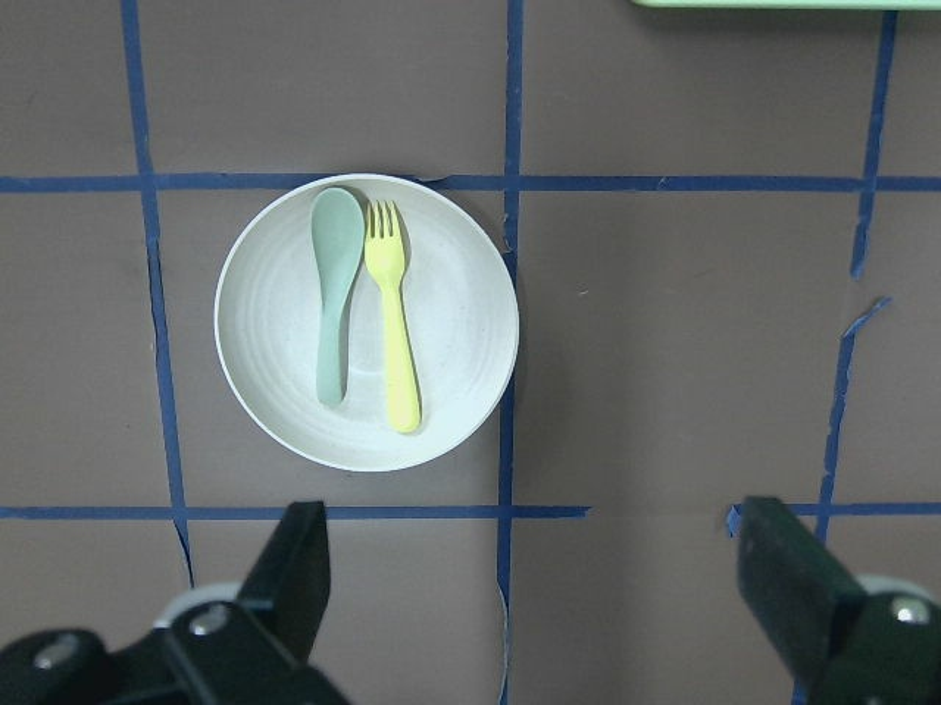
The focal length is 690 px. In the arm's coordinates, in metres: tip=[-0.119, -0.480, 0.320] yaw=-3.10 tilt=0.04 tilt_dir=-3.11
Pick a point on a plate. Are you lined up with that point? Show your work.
Plate: at (462, 315)
Where the gripper would land: (491, 314)
Offset right in the picture: about -0.019 m
Offset up in the picture: about -0.001 m
Picture right, in the arm's axes = (cos(yaw), sin(yaw)) = (cos(-3.10), sin(-3.10)) = (-0.999, -0.042)
Picture up, in the arm's axes = (-sin(yaw), cos(yaw)) = (0.042, -0.999)
Move = offset right * picture right + offset up * picture up = -0.019 * (-0.999, -0.042) + (-0.001) * (0.042, -0.999) = (0.019, 0.002) m
Target = tip + move = (-0.119, -0.480) + (0.019, 0.002) = (-0.100, -0.478) m
Length of the move = sqrt(0.019^2 + 0.002^2) = 0.019 m
Lined up (within 0.02 m)? 0.019 < 0.02, so yes
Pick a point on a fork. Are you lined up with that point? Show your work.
Fork: at (384, 253)
Where the gripper would land: (491, 314)
Offset right in the picture: about -0.068 m
Offset up in the picture: about 0.043 m
Picture right, in the arm's axes = (cos(yaw), sin(yaw)) = (cos(-3.10), sin(-3.10)) = (-0.999, -0.042)
Picture up, in the arm's axes = (-sin(yaw), cos(yaw)) = (0.042, -0.999)
Move = offset right * picture right + offset up * picture up = -0.068 * (-0.999, -0.042) + 0.043 * (0.042, -0.999) = (0.070, -0.040) m
Target = tip + move = (-0.119, -0.480) + (0.070, -0.040) = (-0.049, -0.520) m
Length of the move = sqrt(0.070^2 + (-0.040)^2) = 0.081 m
Lined up (within 0.02 m)? 0.081 >= 0.02, so no
